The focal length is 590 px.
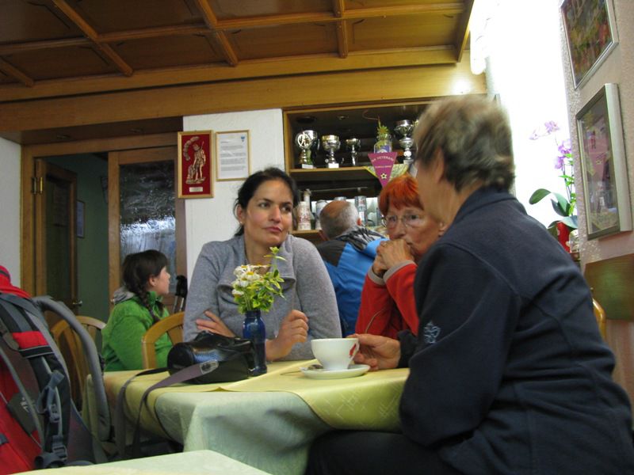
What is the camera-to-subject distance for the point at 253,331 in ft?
4.56

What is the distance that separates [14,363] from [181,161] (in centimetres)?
336

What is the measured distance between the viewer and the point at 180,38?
3.96m

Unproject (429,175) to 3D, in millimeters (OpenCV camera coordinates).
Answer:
(204, -112, 1058)

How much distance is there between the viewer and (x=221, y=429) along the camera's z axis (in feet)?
3.04

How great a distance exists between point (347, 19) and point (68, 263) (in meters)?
3.34

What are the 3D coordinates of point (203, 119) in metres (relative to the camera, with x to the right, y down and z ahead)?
(-0.87, -0.90, 4.50)

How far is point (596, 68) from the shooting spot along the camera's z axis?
2123 millimetres

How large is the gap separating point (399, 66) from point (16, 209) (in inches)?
130

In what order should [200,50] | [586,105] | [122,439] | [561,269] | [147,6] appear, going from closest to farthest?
[561,269] → [122,439] → [586,105] → [147,6] → [200,50]

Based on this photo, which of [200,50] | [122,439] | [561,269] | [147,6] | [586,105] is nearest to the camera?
[561,269]

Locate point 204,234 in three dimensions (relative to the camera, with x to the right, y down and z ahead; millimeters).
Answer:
(-845, -21, 4383)

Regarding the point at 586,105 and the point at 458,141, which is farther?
the point at 586,105

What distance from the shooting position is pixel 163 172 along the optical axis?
192 inches

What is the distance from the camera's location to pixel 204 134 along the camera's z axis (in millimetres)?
4461

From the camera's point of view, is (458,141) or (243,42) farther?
(243,42)

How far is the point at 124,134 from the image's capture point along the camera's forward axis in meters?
4.84

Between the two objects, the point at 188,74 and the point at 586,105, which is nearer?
the point at 586,105

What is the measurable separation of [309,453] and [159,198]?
4077mm

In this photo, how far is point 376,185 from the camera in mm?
4836

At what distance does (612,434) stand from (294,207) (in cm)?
159

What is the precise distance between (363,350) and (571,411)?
1.91ft

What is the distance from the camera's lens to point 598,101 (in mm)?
2059
